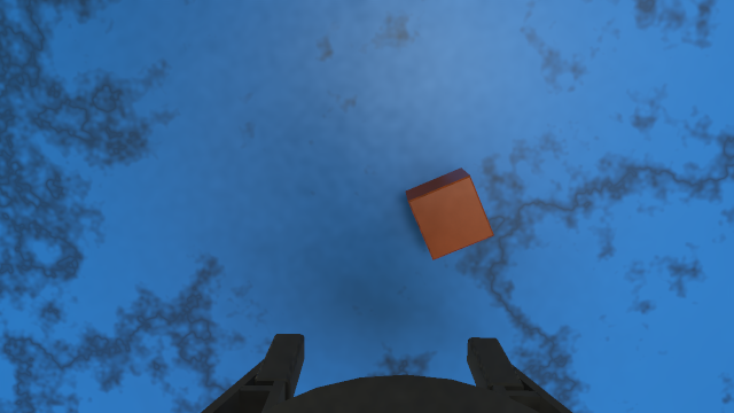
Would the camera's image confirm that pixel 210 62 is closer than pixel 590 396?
Yes

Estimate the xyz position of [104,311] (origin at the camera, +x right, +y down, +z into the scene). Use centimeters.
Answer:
(-11.6, 4.6, 24.7)

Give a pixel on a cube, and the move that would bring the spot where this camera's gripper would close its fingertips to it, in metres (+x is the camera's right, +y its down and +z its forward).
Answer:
[449,213], offset (0.025, -0.039, 0.045)

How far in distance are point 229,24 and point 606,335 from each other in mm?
205

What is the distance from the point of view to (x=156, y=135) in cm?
23.2

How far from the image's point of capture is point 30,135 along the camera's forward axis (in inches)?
9.19

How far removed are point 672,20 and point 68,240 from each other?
264 millimetres

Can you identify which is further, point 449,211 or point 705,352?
point 705,352

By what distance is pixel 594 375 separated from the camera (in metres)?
0.246

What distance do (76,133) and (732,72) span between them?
10.49 inches

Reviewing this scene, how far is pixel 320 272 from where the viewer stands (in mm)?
241

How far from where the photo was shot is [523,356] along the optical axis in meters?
0.245

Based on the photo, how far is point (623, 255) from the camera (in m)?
0.236

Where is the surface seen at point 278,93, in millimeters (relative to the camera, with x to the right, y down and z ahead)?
(-36, -46, 227)

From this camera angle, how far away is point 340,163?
232 millimetres

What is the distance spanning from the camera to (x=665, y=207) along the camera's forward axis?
23.1 cm

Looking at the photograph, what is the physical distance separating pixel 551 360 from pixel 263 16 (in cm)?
18.9

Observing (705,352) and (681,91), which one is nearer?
(681,91)
